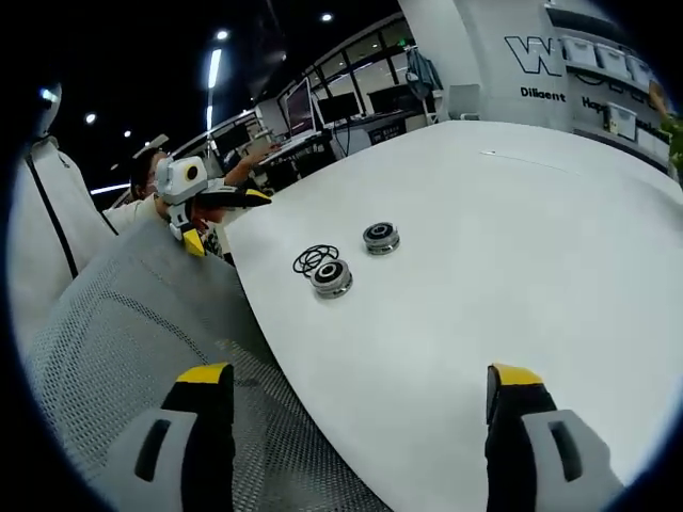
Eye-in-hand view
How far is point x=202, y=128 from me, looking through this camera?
Point x=202, y=128 sits about 388.6 centimetres away.
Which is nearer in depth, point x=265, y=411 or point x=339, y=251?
Point x=265, y=411 sits closer.
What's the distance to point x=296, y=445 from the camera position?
Looks like 12.1 centimetres.
